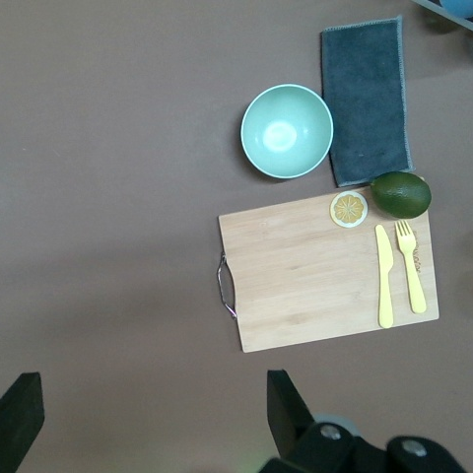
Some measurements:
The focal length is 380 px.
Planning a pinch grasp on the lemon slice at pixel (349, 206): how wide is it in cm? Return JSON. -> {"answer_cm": 5.8}
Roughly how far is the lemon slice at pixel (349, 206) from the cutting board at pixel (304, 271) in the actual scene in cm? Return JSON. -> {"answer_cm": 12.4}
